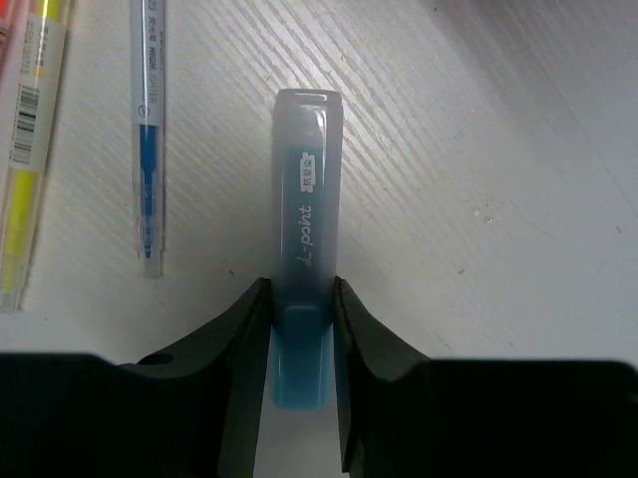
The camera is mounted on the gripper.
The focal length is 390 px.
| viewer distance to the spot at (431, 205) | 15cm |
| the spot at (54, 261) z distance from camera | 14cm |
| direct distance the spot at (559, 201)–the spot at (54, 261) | 20cm |
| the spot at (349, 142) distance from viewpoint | 14cm |
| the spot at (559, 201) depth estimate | 15cm |
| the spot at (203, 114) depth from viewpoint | 14cm |
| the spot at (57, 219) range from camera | 14cm |
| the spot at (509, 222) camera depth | 15cm |
